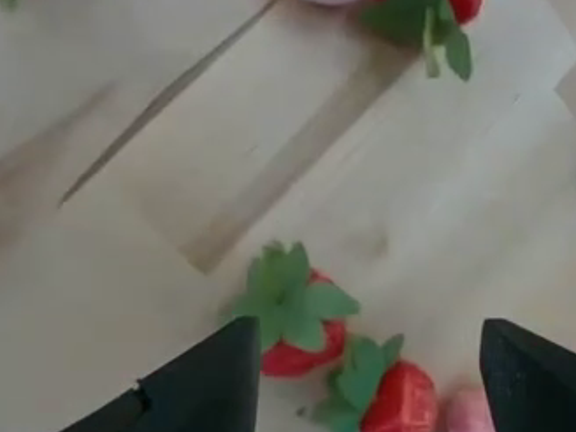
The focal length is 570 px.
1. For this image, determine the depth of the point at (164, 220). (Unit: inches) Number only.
6.8
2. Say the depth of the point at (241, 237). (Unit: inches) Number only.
7.0
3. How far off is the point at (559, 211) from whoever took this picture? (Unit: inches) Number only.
8.0
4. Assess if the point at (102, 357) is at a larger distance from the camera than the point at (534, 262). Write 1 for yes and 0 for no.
0
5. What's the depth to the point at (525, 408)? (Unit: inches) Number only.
3.3
